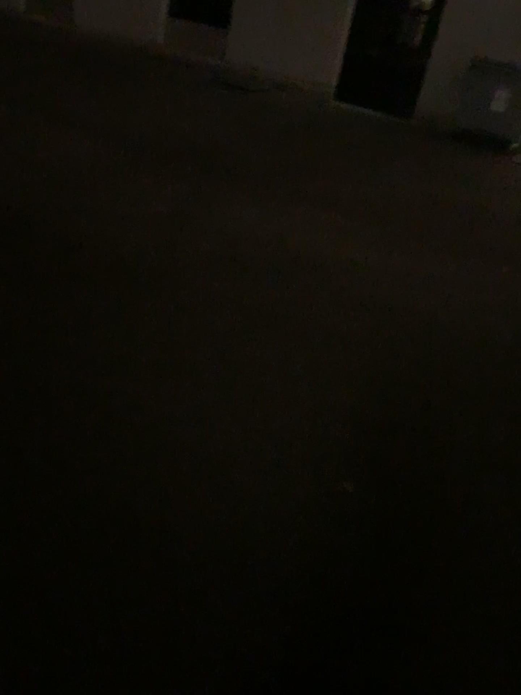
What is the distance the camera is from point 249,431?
233 cm

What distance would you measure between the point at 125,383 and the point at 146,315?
2.16 ft

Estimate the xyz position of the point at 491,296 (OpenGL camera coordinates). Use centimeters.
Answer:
(162, 31, -405)

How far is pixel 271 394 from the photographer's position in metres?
2.59

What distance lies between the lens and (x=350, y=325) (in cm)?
331

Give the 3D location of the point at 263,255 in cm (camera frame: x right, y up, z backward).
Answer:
(3, 60, -409)

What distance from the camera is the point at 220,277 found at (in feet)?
12.0

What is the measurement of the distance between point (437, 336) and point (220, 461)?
1.74 meters

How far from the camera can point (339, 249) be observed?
14.5 ft

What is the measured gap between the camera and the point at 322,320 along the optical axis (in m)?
3.32

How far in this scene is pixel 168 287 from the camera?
3.41 metres

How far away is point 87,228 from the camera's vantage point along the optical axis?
4016 mm

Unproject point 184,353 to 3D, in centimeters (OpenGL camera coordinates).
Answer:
(-36, -6, -280)

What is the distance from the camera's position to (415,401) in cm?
270
